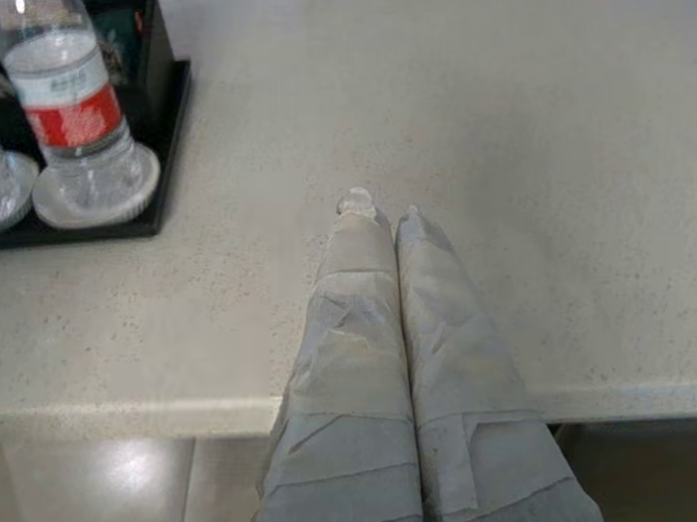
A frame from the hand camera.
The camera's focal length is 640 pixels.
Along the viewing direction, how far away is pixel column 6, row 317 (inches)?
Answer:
16.6
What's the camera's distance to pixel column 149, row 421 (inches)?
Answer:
15.0
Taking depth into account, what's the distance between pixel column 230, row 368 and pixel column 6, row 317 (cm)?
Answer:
16.4
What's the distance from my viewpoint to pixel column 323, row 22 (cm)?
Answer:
64.0
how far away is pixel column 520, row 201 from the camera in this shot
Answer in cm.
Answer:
46.1
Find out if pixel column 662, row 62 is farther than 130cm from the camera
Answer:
no
